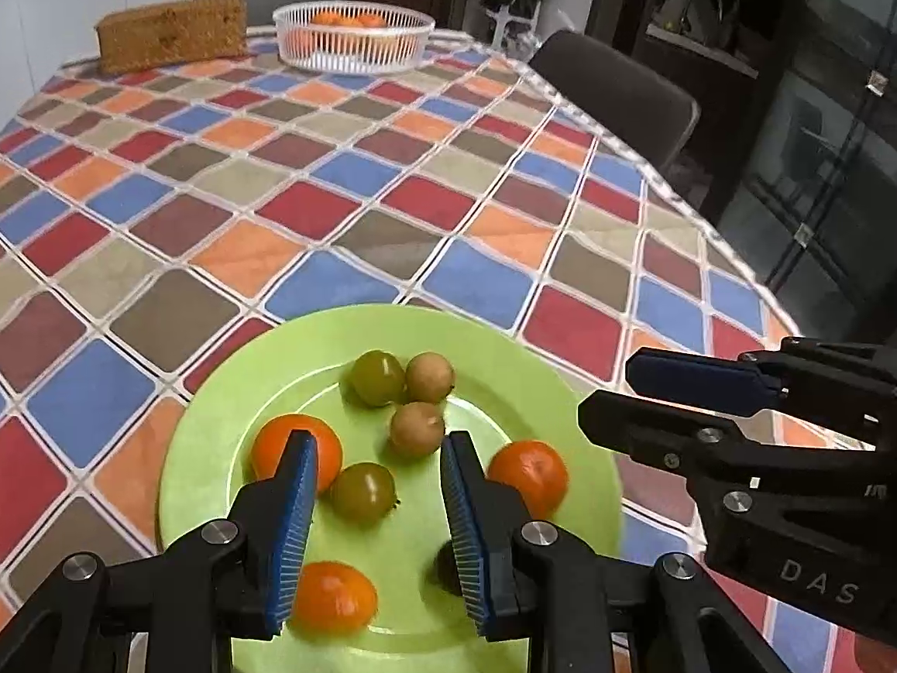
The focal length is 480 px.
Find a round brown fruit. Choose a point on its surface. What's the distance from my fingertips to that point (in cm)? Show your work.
Where the fingertips would meet: pixel (378, 448), depth ≈ 13.1 cm
Round brown fruit: pixel (429, 375), depth ≈ 24.0 cm
Ahead = object depth - fingertip depth = 24.0 - 13.1 = 10.9 cm
Right of the fingertips ≈ 2.6 cm
Down from the fingertips ≈ -0.8 cm
Straight-line distance = √(ahead² + right² + down²) = √(10.9² + 2.6² + (-0.8)²) = 11.2 cm
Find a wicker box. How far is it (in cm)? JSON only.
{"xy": [210, 25], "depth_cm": 62.7}
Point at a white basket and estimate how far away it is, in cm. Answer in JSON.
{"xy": [394, 46], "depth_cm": 64.0}
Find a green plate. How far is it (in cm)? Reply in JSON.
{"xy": [416, 669], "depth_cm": 15.4}
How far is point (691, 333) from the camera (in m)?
0.325
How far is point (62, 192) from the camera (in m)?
0.380
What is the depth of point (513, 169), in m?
0.467
